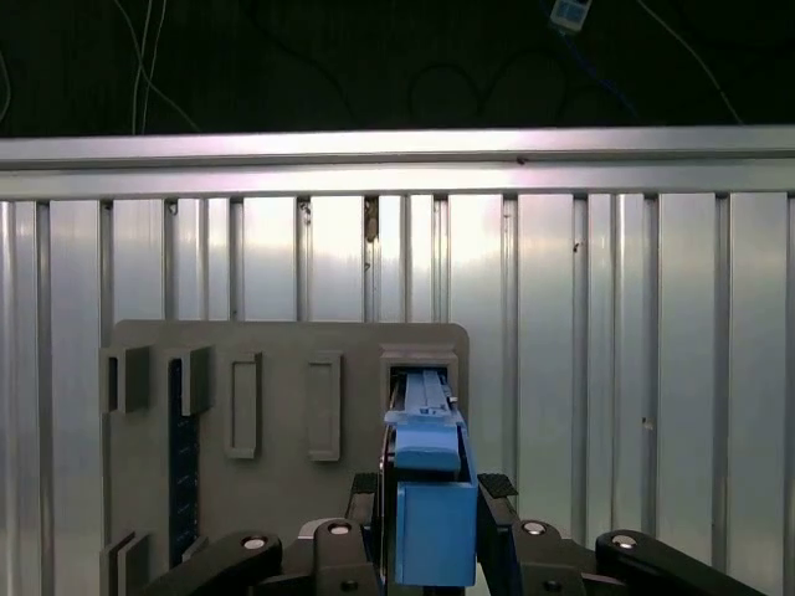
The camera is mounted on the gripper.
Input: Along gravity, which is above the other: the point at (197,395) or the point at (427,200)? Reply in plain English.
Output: The point at (197,395) is higher.
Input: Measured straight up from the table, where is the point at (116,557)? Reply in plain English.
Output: It's 2.5 centimetres up.
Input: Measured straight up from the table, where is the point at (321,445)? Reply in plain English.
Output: It's 1.8 centimetres up.
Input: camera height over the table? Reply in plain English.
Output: The camera is at 28.5 centimetres.
